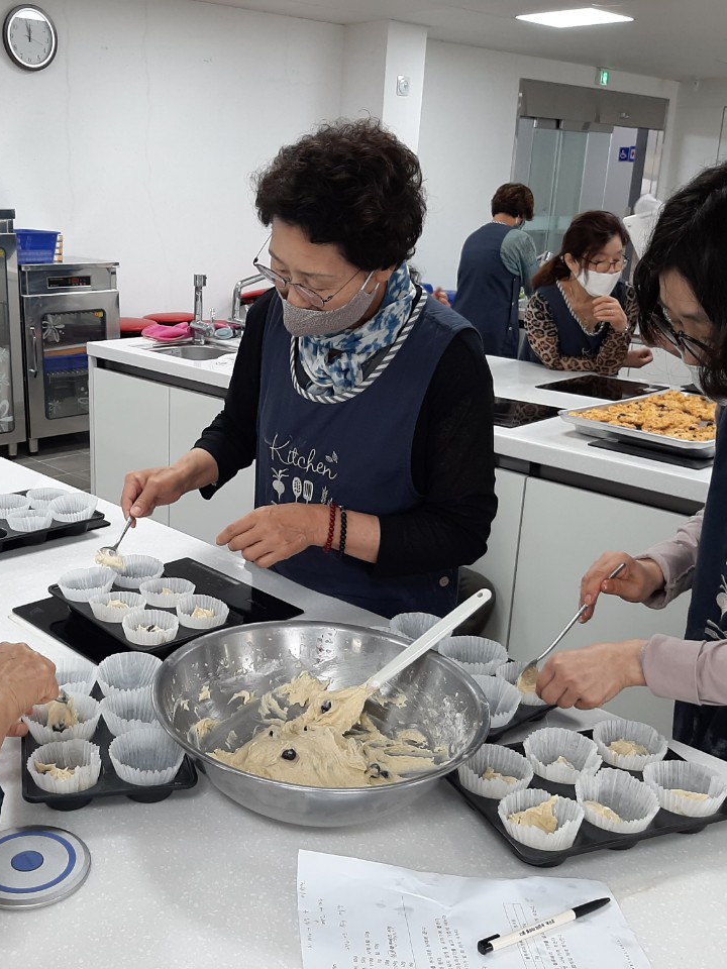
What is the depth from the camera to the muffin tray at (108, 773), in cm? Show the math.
Opposite edges: (21, 780), (195, 764)
Actual size across the view ≈ 20.1 cm
Size in the image = √((195 − 21)² + (780 − 764)²) = 175 px
Focal length ≈ 970 px
Depth = focal length × actual size / size in the image = 970 × 20.1 / 175 = 111.4 cm
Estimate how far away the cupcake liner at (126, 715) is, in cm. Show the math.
Opposite edges: (102, 717), (153, 704)
Actual size across the view ≈ 6.2 cm
Size in the image = √((153 − 102)² + (717 − 704)²) = 53 px
Depth = focal length × actual size / size in the image = 970 × 6.2 / 53 = 113.5 cm
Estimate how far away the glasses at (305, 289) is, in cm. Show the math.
Opposite edges: (252, 259), (338, 294)
Actual size across the view ≈ 13.9 cm
Size in the image = √((338 − 252)² + (294 − 259)²) = 93 px
Depth = focal length × actual size / size in the image = 970 × 13.9 / 93 = 145.0 cm
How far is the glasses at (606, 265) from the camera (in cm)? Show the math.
Opposite edges: (586, 265), (626, 266)
Actual size across the view ≈ 14.2 cm
Size in the image = √((626 − 586)² + (266 − 265)²) = 40 px
Depth = focal length × actual size / size in the image = 970 × 14.2 / 40 = 344.4 cm
